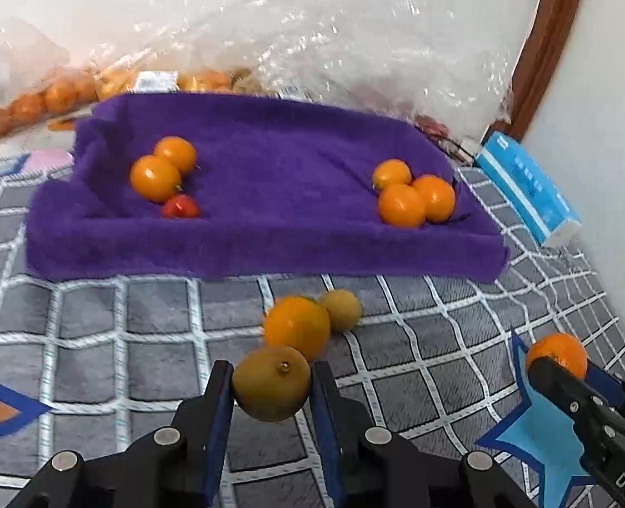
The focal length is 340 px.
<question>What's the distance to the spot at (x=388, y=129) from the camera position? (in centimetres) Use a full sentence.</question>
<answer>The camera is separated from the spot at (x=388, y=129) by 38.1 cm.</answer>
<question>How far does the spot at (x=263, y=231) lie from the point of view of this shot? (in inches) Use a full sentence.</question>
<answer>In this image, the depth of the spot at (x=263, y=231) is roughly 7.5 in.</answer>
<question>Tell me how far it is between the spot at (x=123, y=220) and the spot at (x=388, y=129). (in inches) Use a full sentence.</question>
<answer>As the crow flies, the spot at (x=123, y=220) to the spot at (x=388, y=129) is 12.6 in.</answer>
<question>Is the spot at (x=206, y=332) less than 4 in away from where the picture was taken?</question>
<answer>no</answer>
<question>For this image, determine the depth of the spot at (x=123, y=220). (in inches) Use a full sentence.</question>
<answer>The spot at (x=123, y=220) sits 6.3 in from the camera.</answer>
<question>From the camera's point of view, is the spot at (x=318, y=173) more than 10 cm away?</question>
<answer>yes</answer>
